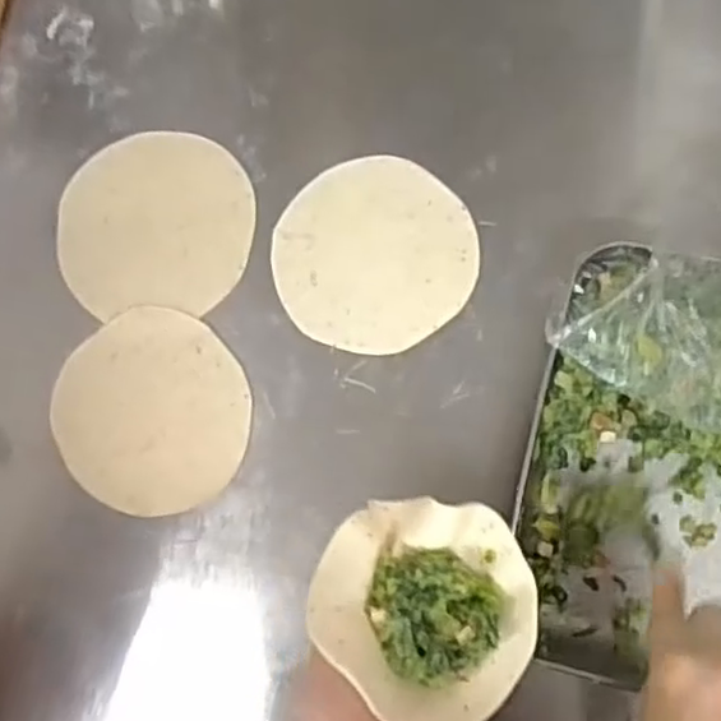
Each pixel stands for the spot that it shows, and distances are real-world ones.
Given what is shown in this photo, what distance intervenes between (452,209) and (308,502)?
21.4cm

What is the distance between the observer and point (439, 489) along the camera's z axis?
21.69 inches

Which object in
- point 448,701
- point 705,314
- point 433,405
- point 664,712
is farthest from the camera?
point 433,405

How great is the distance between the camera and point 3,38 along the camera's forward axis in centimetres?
62.7

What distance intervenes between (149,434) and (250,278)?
12.2cm

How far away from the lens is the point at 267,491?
56.4cm

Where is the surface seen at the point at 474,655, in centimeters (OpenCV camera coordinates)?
(5.8, 15.1, 43.8)

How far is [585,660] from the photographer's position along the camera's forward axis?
0.517 m

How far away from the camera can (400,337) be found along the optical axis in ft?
1.852

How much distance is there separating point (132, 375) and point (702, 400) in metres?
0.358

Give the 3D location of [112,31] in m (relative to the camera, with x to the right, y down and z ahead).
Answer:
(-0.175, -0.233, 0.621)

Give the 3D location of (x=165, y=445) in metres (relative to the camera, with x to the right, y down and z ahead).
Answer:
(-0.127, 0.056, 0.571)

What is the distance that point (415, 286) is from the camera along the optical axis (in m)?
0.569

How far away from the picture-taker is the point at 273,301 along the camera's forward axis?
0.577 metres

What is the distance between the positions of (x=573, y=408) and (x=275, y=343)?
198mm

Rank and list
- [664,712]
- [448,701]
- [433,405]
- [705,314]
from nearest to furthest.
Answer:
[664,712] < [448,701] < [705,314] < [433,405]

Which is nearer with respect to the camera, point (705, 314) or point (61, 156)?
point (705, 314)

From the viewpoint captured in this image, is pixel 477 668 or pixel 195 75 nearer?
pixel 477 668

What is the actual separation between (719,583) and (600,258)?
21.2 cm

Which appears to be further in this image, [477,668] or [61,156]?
[61,156]

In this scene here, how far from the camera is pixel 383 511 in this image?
0.486m

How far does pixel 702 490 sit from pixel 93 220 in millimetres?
437

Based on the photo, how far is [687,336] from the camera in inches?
19.30
